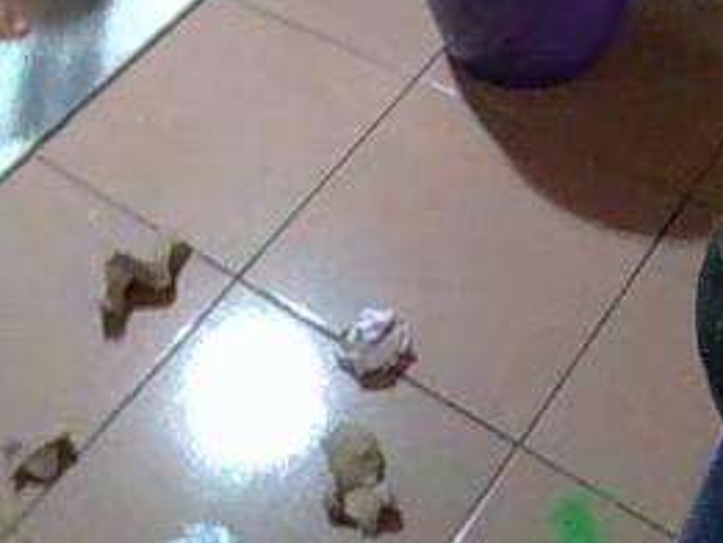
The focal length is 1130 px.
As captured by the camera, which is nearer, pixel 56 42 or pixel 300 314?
pixel 300 314

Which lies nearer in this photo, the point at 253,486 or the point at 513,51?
the point at 253,486

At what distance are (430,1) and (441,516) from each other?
1.497 feet

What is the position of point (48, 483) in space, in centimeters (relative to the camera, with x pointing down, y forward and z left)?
(16.6, 88.3, 24.7)

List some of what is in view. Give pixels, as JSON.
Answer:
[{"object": "glossy tan tiled floor", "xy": [488, 253]}]

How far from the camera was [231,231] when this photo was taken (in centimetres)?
99.6

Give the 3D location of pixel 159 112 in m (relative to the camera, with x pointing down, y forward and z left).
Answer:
(-0.156, 1.084, 0.200)

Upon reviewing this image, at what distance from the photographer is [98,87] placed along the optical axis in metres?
1.10

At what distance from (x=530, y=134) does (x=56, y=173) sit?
44.5 cm

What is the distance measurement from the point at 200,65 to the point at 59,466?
0.43 meters

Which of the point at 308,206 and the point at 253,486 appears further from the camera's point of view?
the point at 308,206

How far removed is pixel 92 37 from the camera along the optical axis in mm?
1132

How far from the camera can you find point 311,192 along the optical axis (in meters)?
1.01

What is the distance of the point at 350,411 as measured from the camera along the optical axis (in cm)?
89.7

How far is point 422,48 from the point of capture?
3.615 feet

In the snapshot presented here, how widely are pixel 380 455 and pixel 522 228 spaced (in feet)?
0.78

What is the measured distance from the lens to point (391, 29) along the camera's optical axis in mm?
1122

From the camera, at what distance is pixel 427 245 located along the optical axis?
972 mm
